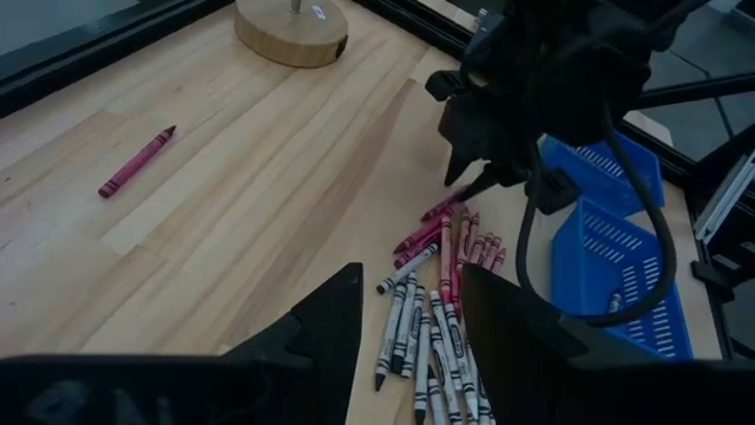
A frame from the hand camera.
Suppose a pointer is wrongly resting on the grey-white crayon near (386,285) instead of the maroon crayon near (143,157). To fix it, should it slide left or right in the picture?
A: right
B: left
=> B
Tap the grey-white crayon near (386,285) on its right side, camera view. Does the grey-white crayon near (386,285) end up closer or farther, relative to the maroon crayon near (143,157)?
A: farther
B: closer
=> B
